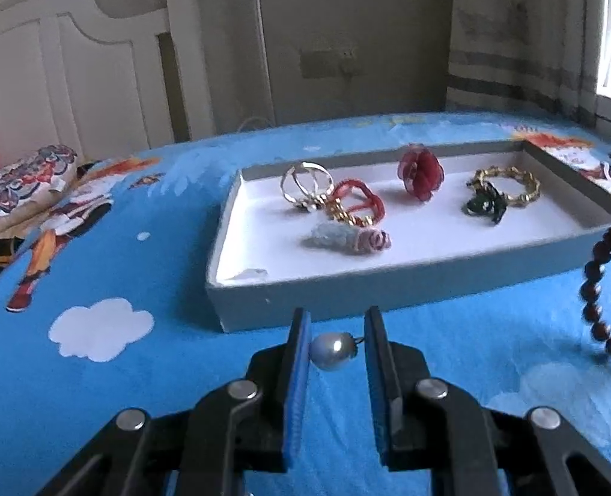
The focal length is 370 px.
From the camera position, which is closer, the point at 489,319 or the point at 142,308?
the point at 489,319

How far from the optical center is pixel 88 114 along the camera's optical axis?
3.021 ft

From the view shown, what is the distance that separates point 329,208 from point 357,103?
791 mm

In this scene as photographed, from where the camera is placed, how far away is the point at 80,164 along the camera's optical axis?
0.976 meters

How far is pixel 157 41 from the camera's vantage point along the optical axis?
836mm

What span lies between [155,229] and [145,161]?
8.43 inches

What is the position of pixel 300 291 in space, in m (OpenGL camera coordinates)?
(-0.003, -0.022, -0.190)

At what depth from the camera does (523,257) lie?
189mm

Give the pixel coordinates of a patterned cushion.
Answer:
(18, 185)

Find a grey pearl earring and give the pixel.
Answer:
(332, 352)

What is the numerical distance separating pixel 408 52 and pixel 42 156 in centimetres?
100.6

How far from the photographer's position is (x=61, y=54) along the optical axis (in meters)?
0.814

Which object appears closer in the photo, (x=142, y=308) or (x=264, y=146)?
(x=142, y=308)

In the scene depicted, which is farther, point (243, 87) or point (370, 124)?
point (243, 87)

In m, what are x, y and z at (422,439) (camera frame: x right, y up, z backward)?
(0.024, -0.042, -0.069)

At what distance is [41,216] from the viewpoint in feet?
2.118

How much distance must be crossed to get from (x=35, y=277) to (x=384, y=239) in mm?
311

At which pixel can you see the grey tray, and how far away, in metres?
(400,281), 0.191 metres

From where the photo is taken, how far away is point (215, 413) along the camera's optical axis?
72 mm

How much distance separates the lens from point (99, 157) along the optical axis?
0.995 m

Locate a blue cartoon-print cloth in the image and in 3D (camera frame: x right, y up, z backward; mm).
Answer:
[112, 375], at (-112, -73, -184)
